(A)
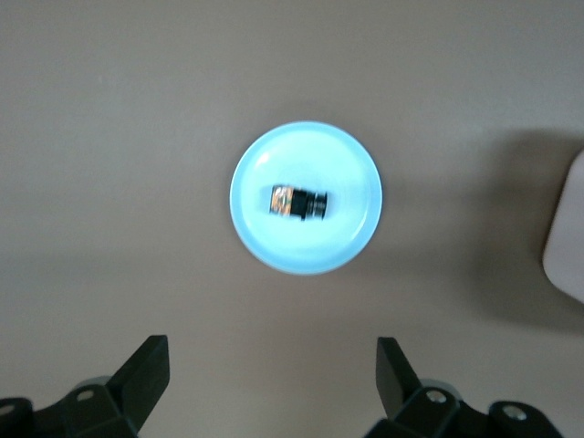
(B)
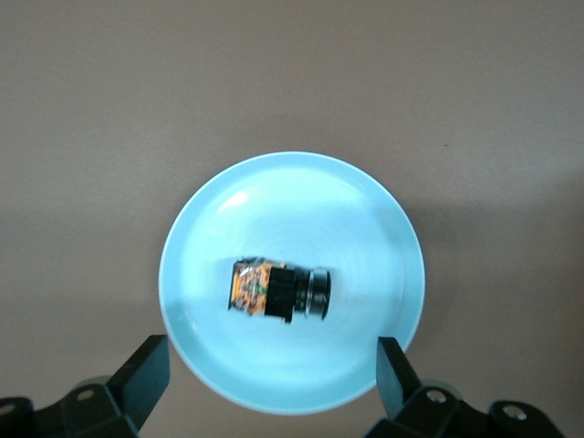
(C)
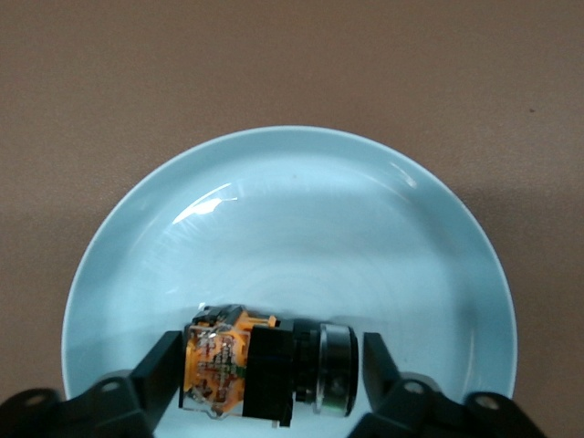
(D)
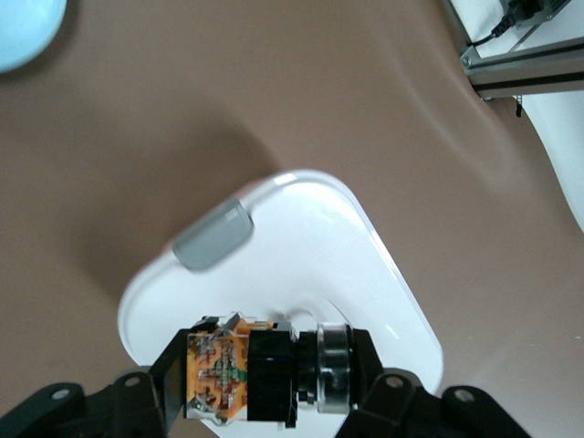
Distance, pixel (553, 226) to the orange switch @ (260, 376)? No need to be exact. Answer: 68 cm
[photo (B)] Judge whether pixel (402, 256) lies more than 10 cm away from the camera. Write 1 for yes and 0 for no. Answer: 1
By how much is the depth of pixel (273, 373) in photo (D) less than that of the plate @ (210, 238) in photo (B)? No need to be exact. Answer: 12 cm
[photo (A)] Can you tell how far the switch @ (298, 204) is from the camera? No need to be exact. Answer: 42 cm
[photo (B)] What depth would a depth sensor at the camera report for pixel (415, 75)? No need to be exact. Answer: 26 cm
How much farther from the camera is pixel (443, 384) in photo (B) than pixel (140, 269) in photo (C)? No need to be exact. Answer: 12 cm
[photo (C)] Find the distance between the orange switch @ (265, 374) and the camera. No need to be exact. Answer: 13 cm
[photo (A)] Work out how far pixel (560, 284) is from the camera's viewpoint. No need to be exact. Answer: 43 cm
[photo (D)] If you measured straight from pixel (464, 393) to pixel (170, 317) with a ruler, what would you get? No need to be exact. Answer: 24 cm
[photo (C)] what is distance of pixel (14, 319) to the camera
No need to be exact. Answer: 16 cm
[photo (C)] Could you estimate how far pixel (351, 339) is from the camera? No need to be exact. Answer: 14 cm
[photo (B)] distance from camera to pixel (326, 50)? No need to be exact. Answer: 26 cm
